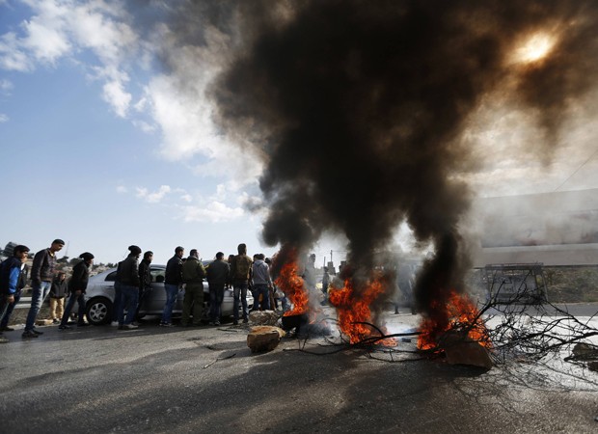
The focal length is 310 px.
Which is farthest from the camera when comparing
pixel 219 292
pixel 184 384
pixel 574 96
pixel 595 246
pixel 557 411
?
pixel 595 246

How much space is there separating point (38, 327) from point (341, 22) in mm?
11377

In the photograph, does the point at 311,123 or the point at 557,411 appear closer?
the point at 557,411

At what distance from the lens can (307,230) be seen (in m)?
8.75

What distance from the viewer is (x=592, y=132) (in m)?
6.99

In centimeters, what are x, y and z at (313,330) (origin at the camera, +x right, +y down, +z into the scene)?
(33, 253, 694)

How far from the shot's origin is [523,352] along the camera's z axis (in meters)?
4.95

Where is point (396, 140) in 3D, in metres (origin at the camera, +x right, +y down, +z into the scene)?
(2.36, -1.85, 7.50)

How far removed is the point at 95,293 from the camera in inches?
350

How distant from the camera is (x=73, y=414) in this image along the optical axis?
295cm

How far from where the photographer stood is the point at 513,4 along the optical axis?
251 inches

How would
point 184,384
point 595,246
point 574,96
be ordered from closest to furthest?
1. point 184,384
2. point 574,96
3. point 595,246

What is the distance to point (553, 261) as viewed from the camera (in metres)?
23.8

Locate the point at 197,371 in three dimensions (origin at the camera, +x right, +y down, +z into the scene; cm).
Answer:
(-141, 215, 432)

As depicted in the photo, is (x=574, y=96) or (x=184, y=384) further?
(x=574, y=96)

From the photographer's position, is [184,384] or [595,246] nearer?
[184,384]

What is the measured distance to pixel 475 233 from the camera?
31.2ft

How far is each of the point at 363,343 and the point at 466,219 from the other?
4176mm

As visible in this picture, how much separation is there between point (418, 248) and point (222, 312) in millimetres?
5938

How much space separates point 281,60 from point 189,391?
7676mm

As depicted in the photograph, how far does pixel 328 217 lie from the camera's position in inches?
321

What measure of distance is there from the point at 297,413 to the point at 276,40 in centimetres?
816

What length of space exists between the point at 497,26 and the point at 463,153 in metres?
2.68
